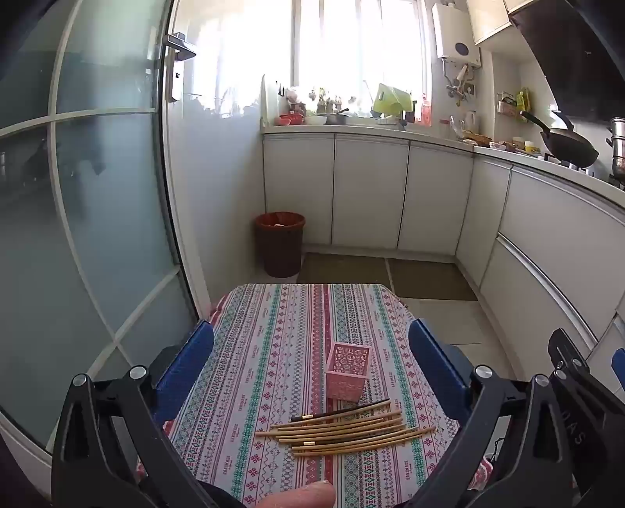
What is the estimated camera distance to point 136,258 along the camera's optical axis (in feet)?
1.266

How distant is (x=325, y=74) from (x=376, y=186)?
109.7cm

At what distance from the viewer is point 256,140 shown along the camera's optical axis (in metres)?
1.149

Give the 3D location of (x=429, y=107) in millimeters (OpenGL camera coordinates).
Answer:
(894, 1133, -1423)

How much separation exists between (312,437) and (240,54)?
1345 millimetres

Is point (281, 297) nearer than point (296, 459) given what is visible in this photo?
No

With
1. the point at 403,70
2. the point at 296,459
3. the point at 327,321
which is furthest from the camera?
the point at 403,70

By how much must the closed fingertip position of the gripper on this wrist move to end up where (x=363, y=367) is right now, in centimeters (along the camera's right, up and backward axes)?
(10.2, -19.1, -31.2)

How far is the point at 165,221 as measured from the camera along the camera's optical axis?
1.538 feet

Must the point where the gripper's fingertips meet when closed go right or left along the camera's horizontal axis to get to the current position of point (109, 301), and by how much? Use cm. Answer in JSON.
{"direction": "left", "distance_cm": 35.3}

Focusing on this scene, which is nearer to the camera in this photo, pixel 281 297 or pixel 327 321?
pixel 327 321

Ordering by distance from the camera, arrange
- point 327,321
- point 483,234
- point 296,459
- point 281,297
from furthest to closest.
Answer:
point 483,234
point 281,297
point 327,321
point 296,459

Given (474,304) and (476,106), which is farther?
(476,106)

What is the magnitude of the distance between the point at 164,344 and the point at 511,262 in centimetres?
124.0

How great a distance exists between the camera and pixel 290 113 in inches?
60.76

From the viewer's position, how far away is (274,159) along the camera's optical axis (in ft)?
4.211

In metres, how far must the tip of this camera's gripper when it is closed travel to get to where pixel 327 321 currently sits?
0.535

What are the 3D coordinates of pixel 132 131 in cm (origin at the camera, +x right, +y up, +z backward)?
(-33.6, 23.3, -31.0)

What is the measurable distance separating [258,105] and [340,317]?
3.737ft

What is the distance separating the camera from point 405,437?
334 millimetres

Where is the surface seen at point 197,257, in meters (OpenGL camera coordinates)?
(-0.307, -0.005, -0.593)

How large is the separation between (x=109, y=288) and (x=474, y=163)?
1601 millimetres

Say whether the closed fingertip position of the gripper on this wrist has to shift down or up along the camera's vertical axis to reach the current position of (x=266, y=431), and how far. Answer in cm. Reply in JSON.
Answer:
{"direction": "down", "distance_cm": 29.2}

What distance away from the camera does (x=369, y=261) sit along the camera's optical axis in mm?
1464

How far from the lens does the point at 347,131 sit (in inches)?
45.01

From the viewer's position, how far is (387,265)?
4.680 feet

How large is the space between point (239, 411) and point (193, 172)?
0.692m
